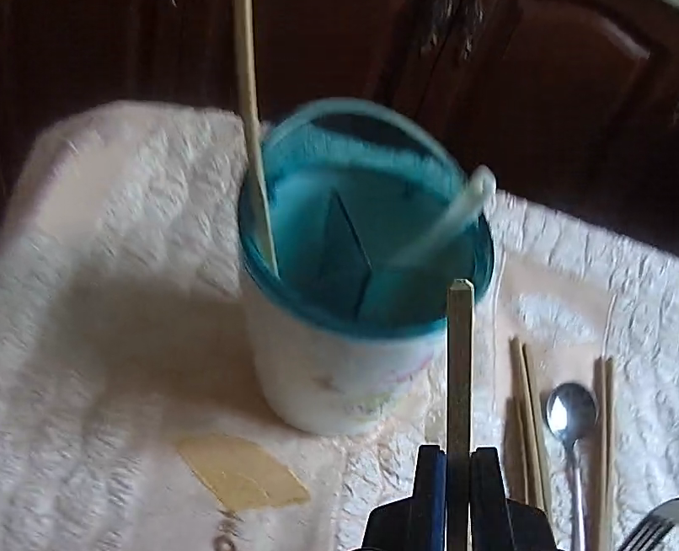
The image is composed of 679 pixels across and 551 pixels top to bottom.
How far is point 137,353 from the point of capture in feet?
0.96

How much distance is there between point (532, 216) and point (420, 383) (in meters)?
0.17

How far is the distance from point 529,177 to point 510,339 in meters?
0.59

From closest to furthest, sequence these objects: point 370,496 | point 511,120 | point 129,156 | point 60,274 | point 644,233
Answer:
point 370,496 → point 60,274 → point 129,156 → point 511,120 → point 644,233

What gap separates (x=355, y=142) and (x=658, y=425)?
29.9 centimetres

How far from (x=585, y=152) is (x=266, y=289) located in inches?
31.04

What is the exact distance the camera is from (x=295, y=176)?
0.26 metres

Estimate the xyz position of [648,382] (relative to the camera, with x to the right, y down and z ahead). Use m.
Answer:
(0.241, 0.081, 0.350)

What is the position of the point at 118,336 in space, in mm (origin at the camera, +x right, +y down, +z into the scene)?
(-136, 33, 295)

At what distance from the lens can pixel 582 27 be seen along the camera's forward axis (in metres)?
0.66

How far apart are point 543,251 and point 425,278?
0.533 feet

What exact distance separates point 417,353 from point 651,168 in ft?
2.72

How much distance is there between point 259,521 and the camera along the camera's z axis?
0.24 metres

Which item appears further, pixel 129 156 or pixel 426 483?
pixel 129 156

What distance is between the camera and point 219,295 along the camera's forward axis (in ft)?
1.08

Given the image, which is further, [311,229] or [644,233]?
[644,233]

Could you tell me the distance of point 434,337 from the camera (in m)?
0.21

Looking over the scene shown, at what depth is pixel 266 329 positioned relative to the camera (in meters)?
0.22

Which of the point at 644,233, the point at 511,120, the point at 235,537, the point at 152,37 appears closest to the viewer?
the point at 235,537

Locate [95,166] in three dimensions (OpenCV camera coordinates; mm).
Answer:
(-183, -83, 351)

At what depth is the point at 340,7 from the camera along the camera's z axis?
685 mm

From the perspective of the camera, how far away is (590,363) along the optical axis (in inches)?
13.87

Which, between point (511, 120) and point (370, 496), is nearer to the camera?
point (370, 496)
